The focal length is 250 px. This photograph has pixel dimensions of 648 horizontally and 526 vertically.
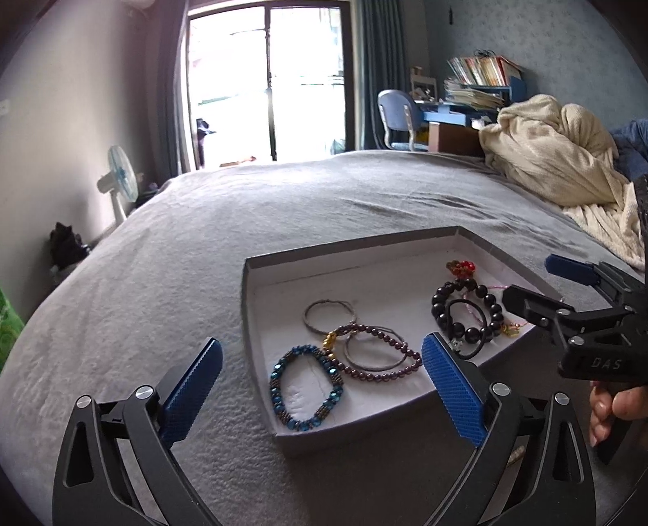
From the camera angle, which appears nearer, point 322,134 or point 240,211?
point 240,211

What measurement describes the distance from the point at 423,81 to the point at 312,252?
2.57 metres

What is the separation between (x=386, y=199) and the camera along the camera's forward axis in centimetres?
53.3

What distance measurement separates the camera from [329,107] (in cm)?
227.6

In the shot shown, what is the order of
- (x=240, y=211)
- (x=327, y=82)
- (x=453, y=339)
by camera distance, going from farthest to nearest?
(x=327, y=82), (x=240, y=211), (x=453, y=339)

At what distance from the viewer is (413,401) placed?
11.1cm

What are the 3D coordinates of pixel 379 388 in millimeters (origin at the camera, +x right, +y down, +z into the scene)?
(39, 87, 157)

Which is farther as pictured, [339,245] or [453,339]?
[339,245]

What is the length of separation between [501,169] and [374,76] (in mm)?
1629

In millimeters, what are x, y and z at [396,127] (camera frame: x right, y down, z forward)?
(449, -841, 1355)

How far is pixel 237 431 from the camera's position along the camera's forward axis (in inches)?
4.99

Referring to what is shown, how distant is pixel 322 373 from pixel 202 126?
3015 mm

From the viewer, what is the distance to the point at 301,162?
932 mm

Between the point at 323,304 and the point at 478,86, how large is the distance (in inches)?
77.08

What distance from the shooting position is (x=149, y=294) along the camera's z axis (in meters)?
0.25

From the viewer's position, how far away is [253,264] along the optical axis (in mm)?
255

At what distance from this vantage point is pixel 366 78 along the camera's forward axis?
1847 millimetres

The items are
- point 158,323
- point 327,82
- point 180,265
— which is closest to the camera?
point 158,323

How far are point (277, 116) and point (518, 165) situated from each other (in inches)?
91.54

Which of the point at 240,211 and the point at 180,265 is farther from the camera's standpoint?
the point at 240,211

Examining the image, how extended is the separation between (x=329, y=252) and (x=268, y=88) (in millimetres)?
2593

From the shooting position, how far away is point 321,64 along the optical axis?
201.2 cm

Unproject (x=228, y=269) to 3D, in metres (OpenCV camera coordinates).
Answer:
(-0.118, 0.008, 0.297)
